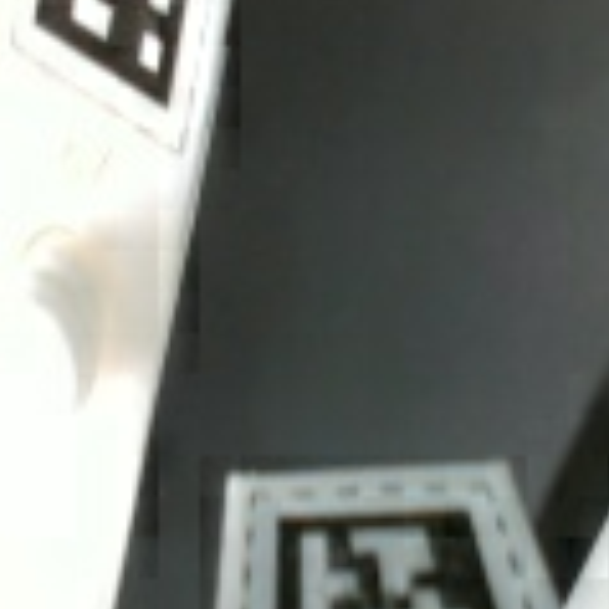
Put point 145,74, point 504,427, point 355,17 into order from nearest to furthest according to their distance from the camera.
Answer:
1. point 145,74
2. point 355,17
3. point 504,427

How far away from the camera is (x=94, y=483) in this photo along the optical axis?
13.0 cm

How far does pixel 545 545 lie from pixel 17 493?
17.0 centimetres

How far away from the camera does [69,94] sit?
0.121m

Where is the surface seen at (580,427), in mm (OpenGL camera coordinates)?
(83, -21, -241)

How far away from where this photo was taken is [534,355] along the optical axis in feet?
0.776

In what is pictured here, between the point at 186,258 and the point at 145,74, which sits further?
the point at 186,258

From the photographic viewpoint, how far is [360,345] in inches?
9.22

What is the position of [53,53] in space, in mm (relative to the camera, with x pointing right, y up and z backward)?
(-36, 20, -120)

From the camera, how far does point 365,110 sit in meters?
0.223

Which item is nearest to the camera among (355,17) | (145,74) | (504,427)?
(145,74)

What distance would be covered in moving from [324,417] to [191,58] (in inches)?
4.94

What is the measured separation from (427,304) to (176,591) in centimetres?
9.0

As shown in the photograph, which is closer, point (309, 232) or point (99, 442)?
point (99, 442)

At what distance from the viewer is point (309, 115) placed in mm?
222

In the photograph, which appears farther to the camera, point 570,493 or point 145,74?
point 570,493

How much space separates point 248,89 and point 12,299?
0.117m

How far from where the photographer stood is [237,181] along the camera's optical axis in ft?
0.739

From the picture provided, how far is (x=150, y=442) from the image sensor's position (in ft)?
0.780

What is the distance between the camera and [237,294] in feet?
0.756

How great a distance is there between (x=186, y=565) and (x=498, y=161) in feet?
0.374

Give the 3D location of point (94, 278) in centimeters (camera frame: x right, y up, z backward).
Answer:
(-3.2, 0.2, -12.5)
